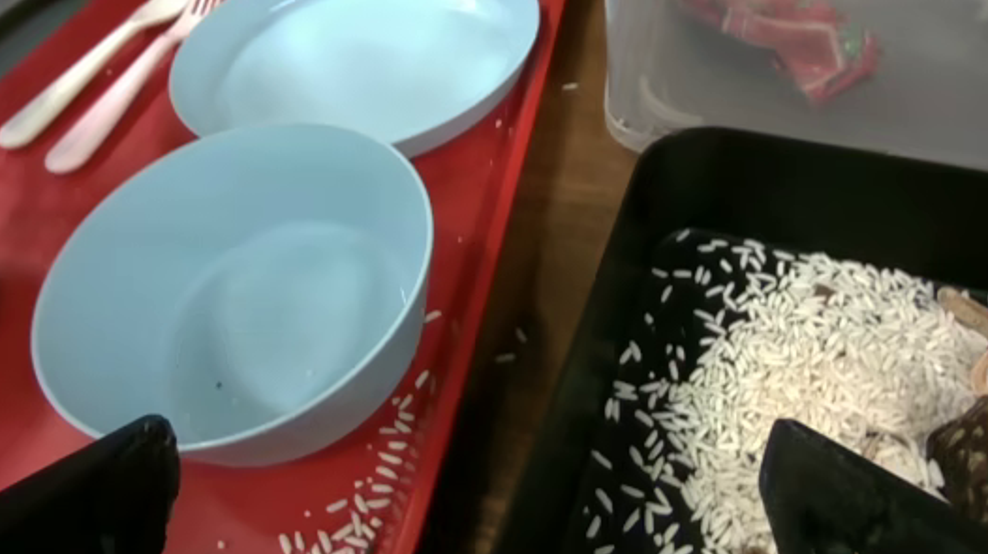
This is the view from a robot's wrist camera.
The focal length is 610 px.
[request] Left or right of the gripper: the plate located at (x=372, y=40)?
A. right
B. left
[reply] B.
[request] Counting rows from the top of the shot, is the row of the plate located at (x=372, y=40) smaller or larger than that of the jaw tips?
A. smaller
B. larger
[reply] A.
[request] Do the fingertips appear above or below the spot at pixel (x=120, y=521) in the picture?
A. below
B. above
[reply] B.
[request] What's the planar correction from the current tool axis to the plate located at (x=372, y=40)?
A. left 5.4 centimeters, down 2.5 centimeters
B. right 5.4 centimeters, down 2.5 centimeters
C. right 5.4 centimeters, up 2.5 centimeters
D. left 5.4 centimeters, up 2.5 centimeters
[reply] D.
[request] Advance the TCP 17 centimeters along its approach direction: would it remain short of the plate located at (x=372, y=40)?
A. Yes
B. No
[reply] A.
